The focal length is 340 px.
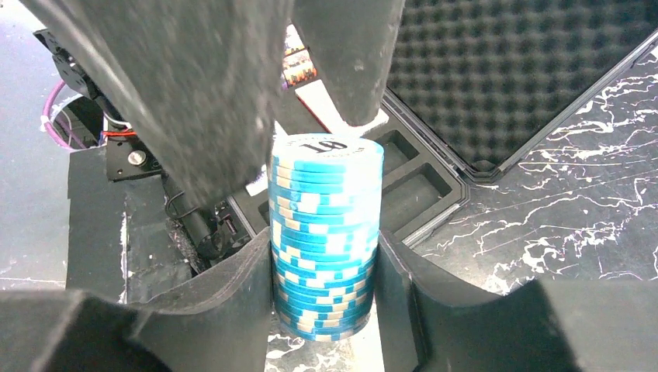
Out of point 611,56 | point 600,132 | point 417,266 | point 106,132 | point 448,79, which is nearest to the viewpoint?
point 417,266

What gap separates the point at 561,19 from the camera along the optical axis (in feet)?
1.031

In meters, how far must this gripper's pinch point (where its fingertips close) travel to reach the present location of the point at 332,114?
0.241

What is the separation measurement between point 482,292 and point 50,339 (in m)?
0.074

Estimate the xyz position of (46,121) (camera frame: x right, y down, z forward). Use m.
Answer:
(-0.349, -0.084, 0.410)

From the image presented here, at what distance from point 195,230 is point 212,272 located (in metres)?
0.276

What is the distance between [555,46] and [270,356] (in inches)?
15.56

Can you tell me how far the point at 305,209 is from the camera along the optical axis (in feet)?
0.341

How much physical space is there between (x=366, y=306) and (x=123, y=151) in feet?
1.262

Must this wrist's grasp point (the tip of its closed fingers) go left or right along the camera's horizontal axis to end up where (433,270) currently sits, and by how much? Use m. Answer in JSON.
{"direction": "right", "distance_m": 0.030}

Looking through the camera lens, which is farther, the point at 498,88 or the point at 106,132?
the point at 106,132

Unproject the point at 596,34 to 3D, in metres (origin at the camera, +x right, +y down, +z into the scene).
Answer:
(0.240, -0.140, 0.299)

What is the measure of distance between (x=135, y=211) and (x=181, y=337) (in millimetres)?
371

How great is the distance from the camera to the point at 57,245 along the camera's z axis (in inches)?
13.54

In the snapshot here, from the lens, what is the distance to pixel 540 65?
32.4 cm

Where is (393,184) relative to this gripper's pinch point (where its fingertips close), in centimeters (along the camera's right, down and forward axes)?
(6.6, -2.5, 19.3)

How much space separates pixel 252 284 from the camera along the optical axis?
0.309 feet

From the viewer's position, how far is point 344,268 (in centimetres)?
11.1

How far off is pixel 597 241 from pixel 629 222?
0.174 ft

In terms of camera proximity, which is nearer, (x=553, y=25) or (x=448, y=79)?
(x=553, y=25)

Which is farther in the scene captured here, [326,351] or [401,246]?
[326,351]

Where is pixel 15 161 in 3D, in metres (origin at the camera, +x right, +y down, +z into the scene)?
(-0.367, -0.033, 0.389)

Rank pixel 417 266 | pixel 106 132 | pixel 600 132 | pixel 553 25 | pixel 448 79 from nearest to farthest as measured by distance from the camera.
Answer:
pixel 417 266 → pixel 553 25 → pixel 448 79 → pixel 106 132 → pixel 600 132

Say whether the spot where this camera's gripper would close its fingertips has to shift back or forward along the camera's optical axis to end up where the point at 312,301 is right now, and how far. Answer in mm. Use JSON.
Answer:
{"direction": "back", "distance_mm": 35}

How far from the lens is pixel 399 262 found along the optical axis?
0.098 m

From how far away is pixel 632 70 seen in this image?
0.515m

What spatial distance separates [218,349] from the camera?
6.5 cm
